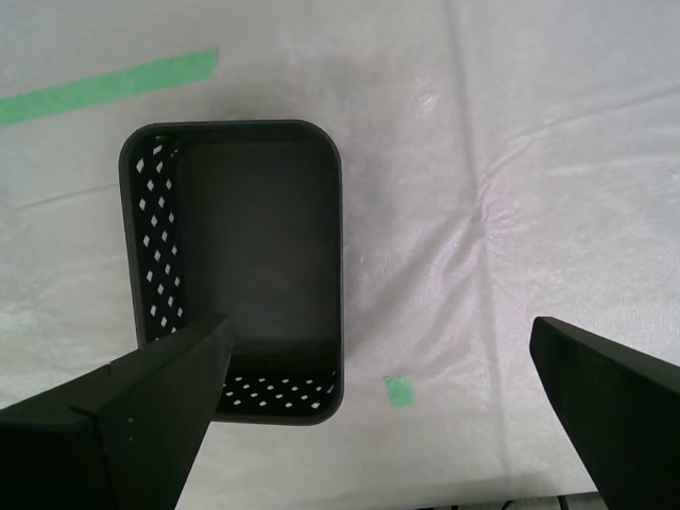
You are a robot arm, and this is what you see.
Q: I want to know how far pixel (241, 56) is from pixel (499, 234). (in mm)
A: approx. 217 millimetres
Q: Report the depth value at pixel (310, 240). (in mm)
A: approx. 303 millimetres
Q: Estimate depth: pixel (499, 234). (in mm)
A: approx. 289 millimetres
